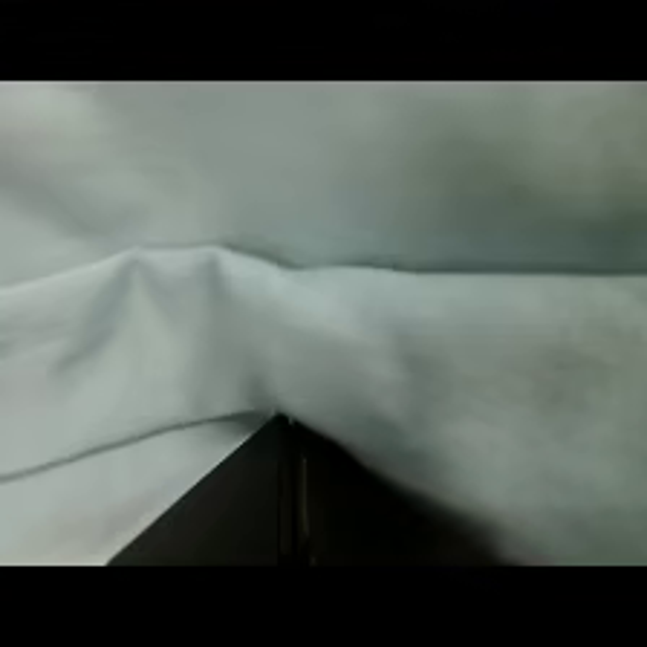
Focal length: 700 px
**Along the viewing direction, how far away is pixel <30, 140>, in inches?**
6.0 in

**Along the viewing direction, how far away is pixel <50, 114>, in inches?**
5.9 in

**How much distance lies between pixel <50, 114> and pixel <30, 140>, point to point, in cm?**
0.7 cm

